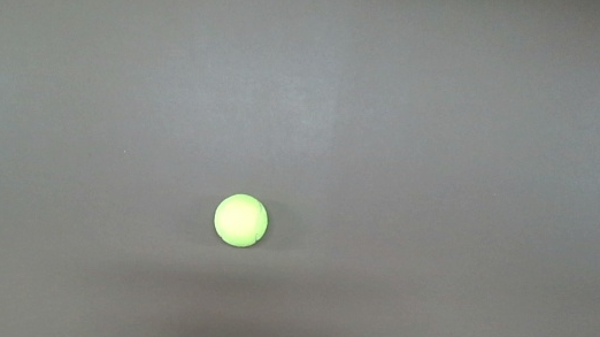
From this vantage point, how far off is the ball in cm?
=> 54
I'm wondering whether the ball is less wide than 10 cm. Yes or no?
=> Yes.
